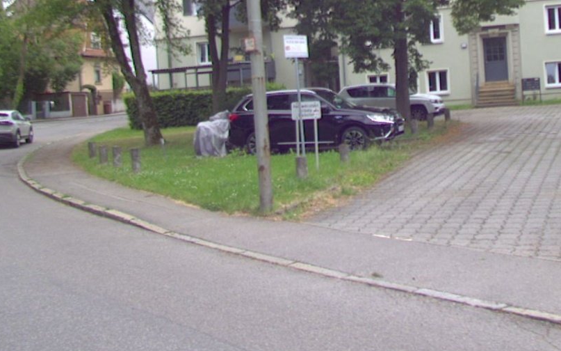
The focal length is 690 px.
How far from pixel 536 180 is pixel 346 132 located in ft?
22.4

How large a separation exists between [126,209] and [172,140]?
48.3 ft

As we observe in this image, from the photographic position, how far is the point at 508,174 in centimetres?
1193

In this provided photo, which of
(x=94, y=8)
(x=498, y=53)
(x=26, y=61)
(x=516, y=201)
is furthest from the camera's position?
(x=26, y=61)

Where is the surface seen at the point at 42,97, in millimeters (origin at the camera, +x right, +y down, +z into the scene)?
(-19723, -6400, 60117)

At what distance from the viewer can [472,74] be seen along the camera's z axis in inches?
1369

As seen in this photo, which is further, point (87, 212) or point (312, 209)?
point (87, 212)

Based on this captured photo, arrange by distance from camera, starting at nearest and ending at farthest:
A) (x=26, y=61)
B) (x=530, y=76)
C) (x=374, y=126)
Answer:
(x=374, y=126), (x=530, y=76), (x=26, y=61)

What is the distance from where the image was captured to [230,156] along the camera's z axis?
60.4 feet

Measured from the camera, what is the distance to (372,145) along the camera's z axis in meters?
15.6

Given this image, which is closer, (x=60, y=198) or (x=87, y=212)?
(x=87, y=212)

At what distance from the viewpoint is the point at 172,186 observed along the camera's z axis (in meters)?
12.6

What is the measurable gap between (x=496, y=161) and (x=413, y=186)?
10.0 ft

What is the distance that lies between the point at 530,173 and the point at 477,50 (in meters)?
24.3

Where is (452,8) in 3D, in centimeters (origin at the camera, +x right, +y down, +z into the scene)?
(636, -594, 2466)

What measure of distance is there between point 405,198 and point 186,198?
359cm

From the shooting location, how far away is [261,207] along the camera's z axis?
1005 centimetres

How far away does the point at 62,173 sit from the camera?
18079 mm

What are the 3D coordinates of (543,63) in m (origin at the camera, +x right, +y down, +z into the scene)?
(13.30, -5.46, 33.49)

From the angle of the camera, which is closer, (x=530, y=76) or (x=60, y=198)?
(x=60, y=198)

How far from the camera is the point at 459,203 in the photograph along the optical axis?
977 cm

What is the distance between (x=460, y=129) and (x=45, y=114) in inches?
1670

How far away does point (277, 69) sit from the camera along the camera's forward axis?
133 ft
